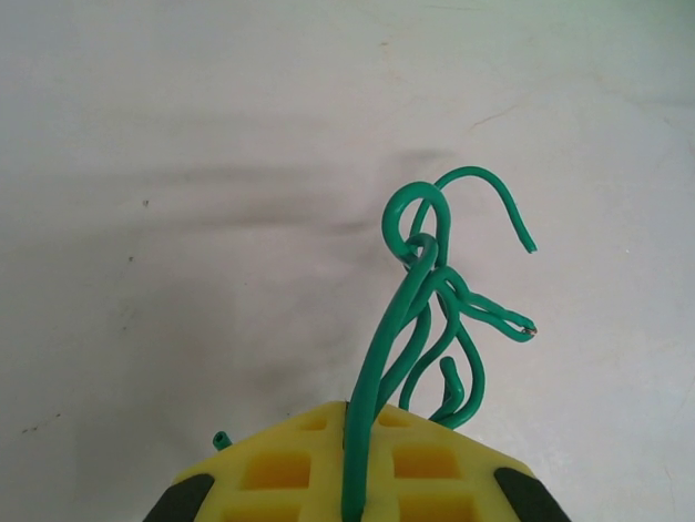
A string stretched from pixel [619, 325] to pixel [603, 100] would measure 0.099 metres.
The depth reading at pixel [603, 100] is 0.193 metres.
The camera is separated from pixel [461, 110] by 0.165 metres.
